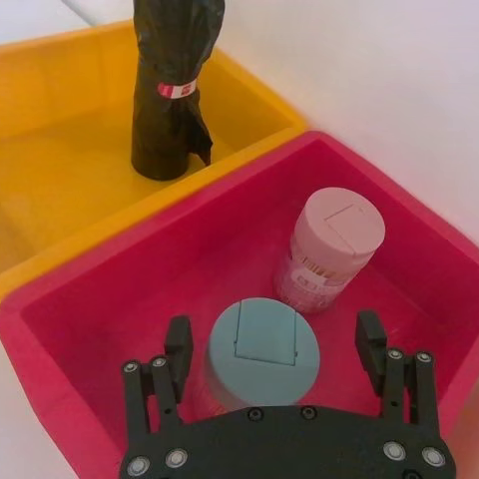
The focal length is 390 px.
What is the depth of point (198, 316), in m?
0.253
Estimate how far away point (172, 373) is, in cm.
14.4
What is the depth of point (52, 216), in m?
0.275
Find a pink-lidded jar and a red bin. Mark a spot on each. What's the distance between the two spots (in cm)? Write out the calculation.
Pink-lidded jar: pixel (331, 250), depth ≈ 21.4 cm
Red bin: pixel (128, 300), depth ≈ 23.5 cm
Offset in the image plane ≈ 12.2 cm
Depth offset = 23.5 - 21.4 = 2.1 cm
Distance = sqrt(offset in the image plane^2 + depth offset^2) = sqrt(12.2^2 + 2.1^2) = 12.4 cm
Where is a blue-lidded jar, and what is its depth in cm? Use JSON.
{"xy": [265, 349], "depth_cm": 16.6}
